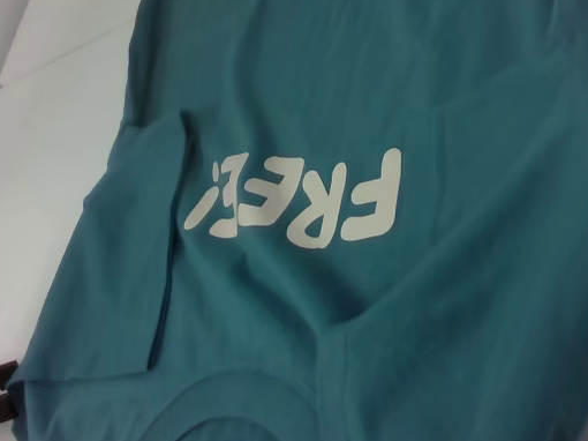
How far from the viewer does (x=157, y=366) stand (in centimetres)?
42.4

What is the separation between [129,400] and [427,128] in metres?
0.244

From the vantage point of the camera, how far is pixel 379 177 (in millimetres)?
349

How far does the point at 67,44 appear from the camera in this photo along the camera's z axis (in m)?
0.787

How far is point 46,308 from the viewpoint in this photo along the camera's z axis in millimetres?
545

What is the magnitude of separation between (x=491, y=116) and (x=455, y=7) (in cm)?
7.6

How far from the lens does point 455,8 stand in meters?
0.354

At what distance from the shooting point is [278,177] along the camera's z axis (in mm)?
411

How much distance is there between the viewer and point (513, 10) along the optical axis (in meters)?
0.325

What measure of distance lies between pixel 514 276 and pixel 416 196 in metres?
0.072

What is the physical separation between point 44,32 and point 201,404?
630 mm

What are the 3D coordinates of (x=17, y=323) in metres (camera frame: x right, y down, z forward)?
(-0.231, 0.087, 0.606)

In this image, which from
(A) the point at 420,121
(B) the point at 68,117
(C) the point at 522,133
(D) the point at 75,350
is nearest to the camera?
(C) the point at 522,133

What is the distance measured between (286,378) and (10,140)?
576 mm

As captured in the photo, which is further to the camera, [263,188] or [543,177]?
[263,188]

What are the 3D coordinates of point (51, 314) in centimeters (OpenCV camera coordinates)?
(-18.1, 7.0, 53.9)

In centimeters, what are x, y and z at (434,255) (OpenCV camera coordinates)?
(6.0, 1.5, 29.7)

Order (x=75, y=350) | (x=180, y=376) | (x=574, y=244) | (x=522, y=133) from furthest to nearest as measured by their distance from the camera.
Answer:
(x=75, y=350) > (x=180, y=376) > (x=522, y=133) > (x=574, y=244)

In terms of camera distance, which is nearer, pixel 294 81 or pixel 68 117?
pixel 294 81

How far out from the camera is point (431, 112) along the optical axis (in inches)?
13.35

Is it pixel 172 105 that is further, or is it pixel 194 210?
pixel 172 105

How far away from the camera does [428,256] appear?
0.987ft

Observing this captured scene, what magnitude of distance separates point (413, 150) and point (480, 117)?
3.8 centimetres
